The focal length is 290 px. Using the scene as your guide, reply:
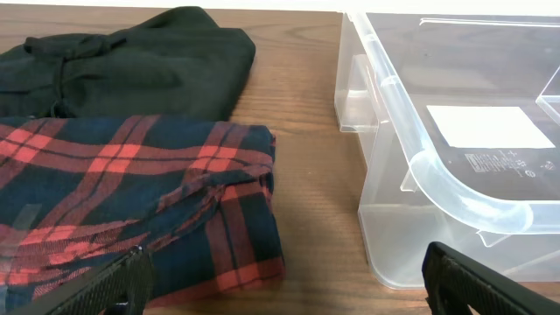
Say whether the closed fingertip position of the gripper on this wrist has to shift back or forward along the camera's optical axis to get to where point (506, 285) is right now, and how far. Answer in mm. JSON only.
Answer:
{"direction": "back", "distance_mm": 31}

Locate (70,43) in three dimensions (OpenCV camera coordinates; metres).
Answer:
(-0.242, -0.131, 0.321)

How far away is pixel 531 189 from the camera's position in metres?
0.275

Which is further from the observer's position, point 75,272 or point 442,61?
point 442,61

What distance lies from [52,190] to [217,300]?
0.476 ft

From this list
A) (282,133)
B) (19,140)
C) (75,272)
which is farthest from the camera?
(282,133)

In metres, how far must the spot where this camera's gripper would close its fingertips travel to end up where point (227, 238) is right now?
0.111

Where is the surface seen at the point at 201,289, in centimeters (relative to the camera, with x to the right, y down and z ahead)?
(-5.4, 8.9, 19.1)

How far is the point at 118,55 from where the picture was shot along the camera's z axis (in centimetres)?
30.3

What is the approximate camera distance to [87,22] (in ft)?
1.571

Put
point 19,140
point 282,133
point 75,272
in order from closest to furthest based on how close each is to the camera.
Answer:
point 75,272
point 19,140
point 282,133

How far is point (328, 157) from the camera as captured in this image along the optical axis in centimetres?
29.9

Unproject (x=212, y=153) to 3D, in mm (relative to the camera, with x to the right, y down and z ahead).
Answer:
(-55, -3, 226)

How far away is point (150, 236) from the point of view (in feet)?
0.611

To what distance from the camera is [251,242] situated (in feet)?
0.652

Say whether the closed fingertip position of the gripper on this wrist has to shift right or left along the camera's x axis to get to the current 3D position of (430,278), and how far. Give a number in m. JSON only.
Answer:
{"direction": "right", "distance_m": 0.049}

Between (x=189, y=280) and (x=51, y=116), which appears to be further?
(x=51, y=116)

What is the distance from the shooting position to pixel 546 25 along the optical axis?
0.321m

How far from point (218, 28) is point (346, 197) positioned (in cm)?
27.4

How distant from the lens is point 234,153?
22.6cm

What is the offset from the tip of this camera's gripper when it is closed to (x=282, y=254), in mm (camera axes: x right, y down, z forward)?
(1, 36, 109)

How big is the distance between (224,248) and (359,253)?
0.110 m

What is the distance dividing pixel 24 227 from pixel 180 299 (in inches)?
4.44

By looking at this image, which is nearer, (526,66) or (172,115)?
(172,115)

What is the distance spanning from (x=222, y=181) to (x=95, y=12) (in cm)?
49.8

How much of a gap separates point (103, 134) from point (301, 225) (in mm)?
186

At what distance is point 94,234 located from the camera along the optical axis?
0.182 metres
